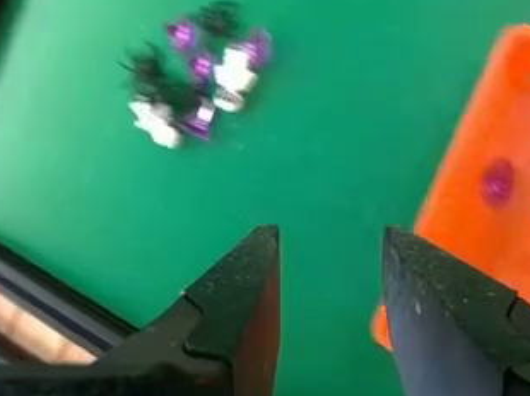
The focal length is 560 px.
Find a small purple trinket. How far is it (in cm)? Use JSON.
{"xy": [500, 176], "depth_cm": 28.2}
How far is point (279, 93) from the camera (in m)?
0.33
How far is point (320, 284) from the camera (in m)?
0.32
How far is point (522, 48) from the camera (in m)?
0.24
